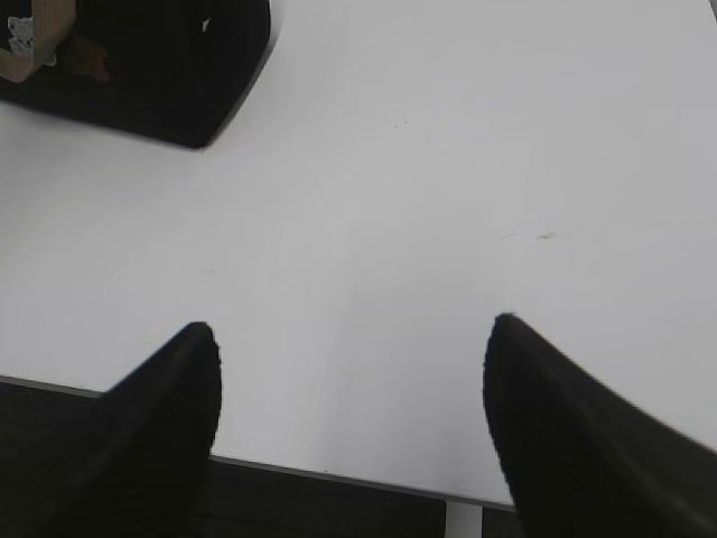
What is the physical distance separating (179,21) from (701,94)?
0.430 metres

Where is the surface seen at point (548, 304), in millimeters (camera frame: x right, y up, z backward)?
(125, -37, -367)

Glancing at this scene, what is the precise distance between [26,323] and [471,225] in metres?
0.303

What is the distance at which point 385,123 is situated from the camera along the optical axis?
45.3cm

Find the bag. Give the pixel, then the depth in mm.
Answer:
(167, 80), 400 mm

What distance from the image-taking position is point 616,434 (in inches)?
3.00

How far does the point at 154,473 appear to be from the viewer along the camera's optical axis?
84mm

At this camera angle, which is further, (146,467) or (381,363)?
(381,363)

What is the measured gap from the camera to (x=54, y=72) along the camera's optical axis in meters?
0.410

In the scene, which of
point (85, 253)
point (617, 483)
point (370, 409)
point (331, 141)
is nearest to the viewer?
point (617, 483)

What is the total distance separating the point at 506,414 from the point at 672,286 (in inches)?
12.80

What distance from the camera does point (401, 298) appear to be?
36.7 cm

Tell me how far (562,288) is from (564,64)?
0.233 metres

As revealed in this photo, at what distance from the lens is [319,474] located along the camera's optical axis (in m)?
0.311

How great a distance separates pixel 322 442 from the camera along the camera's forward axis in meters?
0.316

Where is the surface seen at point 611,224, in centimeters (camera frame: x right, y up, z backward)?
(18.2, 1.7, -40.3)

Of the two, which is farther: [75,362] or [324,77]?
[324,77]

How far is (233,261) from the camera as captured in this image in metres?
0.379
